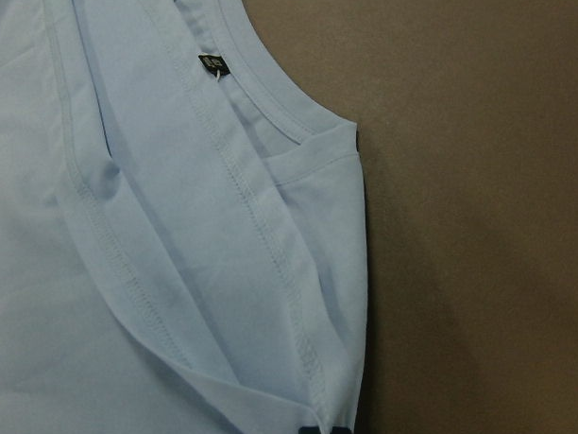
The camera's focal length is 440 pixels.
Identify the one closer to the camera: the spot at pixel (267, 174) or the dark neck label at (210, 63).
The spot at pixel (267, 174).
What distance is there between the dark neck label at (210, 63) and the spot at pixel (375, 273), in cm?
16.0 cm.
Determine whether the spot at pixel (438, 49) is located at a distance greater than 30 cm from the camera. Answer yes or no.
No.
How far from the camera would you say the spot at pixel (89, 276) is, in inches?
9.3 in.
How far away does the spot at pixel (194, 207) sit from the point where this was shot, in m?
0.235 m.
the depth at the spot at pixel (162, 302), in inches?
8.7 in.
